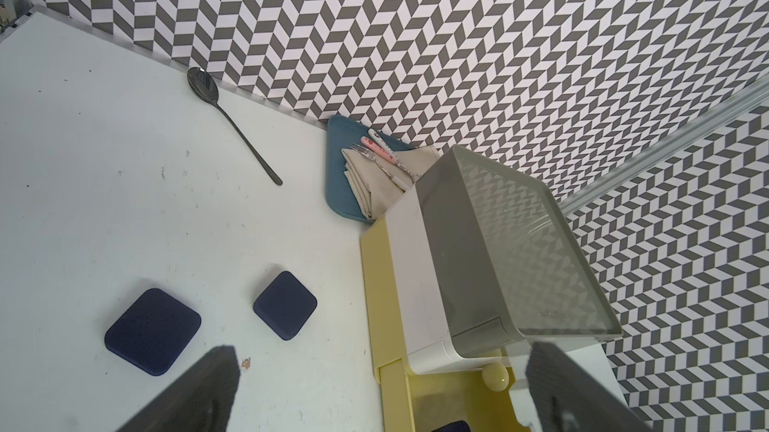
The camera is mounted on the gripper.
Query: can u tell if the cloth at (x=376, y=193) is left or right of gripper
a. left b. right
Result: b
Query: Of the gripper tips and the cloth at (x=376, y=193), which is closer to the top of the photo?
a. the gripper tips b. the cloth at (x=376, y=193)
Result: b
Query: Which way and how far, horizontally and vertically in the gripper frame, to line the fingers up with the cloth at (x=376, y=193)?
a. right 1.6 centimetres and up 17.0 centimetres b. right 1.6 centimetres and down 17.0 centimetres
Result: b
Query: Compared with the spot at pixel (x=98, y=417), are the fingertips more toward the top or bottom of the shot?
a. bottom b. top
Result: b
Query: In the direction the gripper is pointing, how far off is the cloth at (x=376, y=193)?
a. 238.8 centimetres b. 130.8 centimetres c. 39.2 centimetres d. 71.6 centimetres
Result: c
